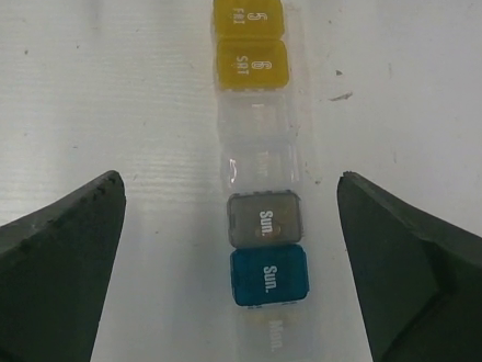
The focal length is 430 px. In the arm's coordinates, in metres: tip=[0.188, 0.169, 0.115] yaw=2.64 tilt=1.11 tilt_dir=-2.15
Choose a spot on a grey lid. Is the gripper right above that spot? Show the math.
Grey lid: at (264, 218)
Spot straight below the gripper: (207, 199)
Gap right in the picture ≈ 0.029 m
Gap up in the picture ≈ -0.011 m
Picture right, in the arm's axes = (cos(yaw), sin(yaw)) = (cos(2.64), sin(2.64)) = (-0.877, 0.481)
Picture up, in the arm's axes = (-sin(yaw), cos(yaw)) = (-0.481, -0.877)
Move = gap right × picture right + gap up × picture up = 0.029 × (-0.877, 0.481) + (-0.011) × (-0.481, -0.877) = (-0.020, 0.024) m
Goal = tip + move = (0.188, 0.169) + (-0.020, 0.024) = (0.168, 0.193) m
Distance to move = √((-0.020)² + 0.024²) = 0.031 m
Lined up (within 0.02 m)? 0.031 ≥ 0.02, so no
